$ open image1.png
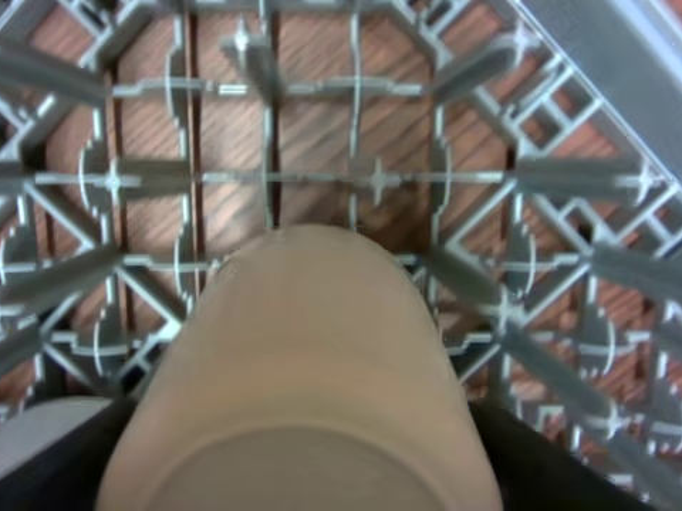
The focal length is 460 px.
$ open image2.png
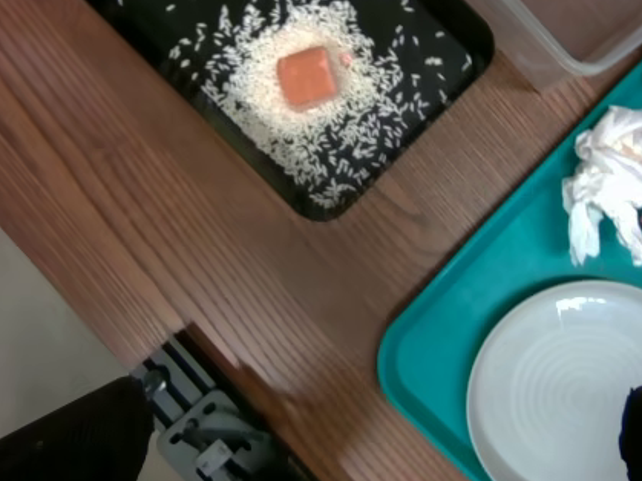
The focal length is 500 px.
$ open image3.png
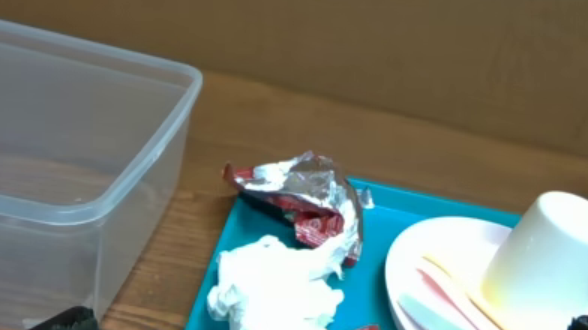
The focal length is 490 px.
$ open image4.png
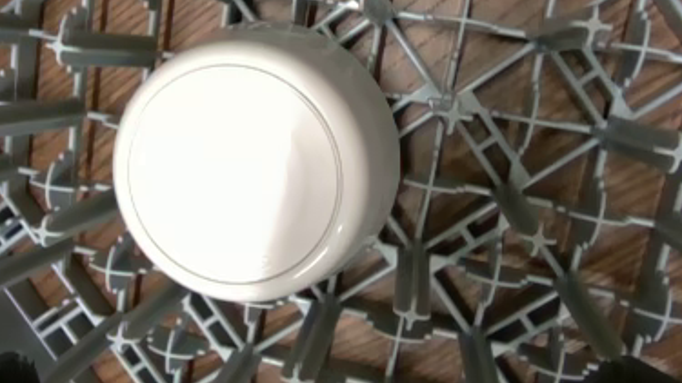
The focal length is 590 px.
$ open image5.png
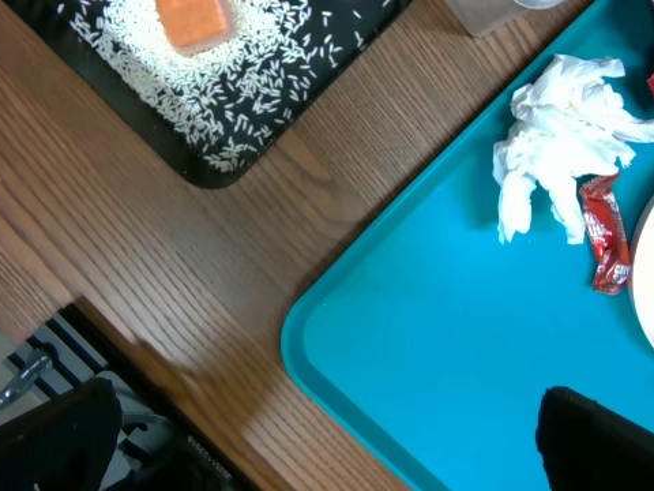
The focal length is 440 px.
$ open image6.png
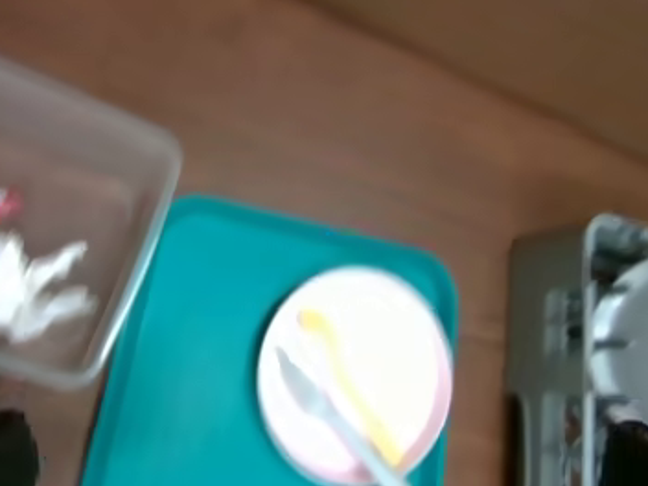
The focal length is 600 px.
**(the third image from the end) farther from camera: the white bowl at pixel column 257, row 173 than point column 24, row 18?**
no

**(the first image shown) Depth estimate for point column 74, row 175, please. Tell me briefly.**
Around 18.9 centimeters.

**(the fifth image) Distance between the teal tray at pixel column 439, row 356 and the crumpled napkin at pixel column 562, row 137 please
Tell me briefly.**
Estimated: 16.9 centimeters.

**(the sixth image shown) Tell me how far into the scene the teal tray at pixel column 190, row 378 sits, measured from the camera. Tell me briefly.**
Looks like 49.5 centimeters.

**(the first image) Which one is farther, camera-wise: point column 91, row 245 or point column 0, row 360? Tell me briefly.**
Point column 91, row 245 sits farther back.

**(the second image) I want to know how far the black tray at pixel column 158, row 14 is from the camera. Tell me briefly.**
It's about 40.4 centimeters away.

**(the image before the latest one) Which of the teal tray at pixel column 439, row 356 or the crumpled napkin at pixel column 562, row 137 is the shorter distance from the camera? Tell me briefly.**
Looks like the crumpled napkin.

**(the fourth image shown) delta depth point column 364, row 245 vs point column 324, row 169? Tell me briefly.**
3.7 centimeters.

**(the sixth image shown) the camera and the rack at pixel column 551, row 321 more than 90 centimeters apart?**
no

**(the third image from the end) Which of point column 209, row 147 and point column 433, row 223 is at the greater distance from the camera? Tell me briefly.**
Point column 433, row 223.

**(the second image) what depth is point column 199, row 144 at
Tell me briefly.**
Estimated at 40.7 centimeters.

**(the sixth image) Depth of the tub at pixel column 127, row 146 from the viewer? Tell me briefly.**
Somewhere near 45.1 centimeters.

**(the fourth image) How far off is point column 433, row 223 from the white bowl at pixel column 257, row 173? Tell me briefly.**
Estimated: 11.5 centimeters.

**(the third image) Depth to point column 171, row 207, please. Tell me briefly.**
The camera is 38.4 centimeters from point column 171, row 207.

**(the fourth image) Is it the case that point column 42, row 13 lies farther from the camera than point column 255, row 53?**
yes

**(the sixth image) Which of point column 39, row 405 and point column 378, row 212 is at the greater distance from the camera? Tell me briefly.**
That's point column 378, row 212.

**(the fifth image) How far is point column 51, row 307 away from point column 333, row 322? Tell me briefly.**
They're about 20.9 centimeters apart.

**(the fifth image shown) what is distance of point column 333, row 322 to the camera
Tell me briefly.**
Maybe 32.1 centimeters.

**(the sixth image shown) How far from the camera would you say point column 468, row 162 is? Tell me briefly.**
About 64.8 centimeters.

